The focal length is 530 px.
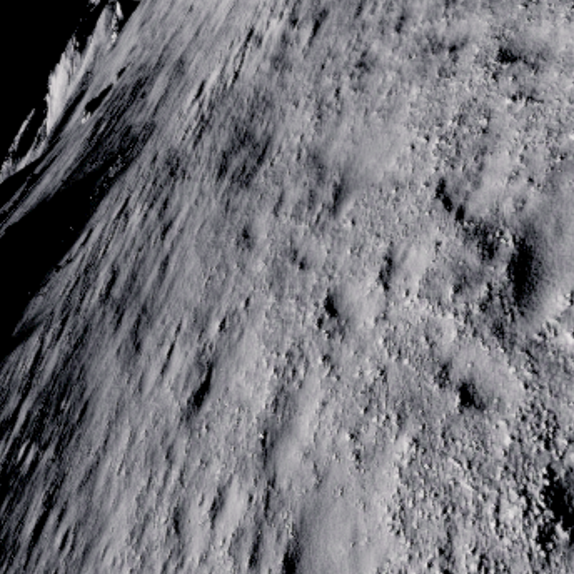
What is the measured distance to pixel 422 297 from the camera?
6.56 meters

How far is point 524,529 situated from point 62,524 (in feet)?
33.1

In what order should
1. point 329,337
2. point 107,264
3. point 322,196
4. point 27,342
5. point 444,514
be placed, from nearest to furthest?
point 444,514, point 329,337, point 322,196, point 107,264, point 27,342

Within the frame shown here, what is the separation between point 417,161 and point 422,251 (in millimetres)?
1702

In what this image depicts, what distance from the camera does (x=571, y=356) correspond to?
489cm

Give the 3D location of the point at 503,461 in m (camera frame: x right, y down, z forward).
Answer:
(1.87, 1.53, 4.89)

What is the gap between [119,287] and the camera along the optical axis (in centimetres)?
1617

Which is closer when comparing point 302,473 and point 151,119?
point 302,473

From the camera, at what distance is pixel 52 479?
12.7 metres

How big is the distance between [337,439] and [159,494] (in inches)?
161

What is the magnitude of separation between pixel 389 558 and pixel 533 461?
1.66 metres

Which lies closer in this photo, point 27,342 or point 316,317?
point 316,317

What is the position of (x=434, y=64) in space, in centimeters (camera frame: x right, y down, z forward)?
(232, -358, 884)

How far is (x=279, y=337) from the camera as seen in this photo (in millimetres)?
8487

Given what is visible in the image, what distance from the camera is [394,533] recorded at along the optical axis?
533 centimetres

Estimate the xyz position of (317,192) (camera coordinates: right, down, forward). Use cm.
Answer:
(52, -172, 981)

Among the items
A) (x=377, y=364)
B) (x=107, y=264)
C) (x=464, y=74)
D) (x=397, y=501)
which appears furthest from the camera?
(x=107, y=264)

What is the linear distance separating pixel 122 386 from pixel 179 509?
15.8ft

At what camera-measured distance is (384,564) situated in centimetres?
524

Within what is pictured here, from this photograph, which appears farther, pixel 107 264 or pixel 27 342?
pixel 27 342

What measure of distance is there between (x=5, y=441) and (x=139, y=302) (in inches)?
294

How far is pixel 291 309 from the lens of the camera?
8622 mm

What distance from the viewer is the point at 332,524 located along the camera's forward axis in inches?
234
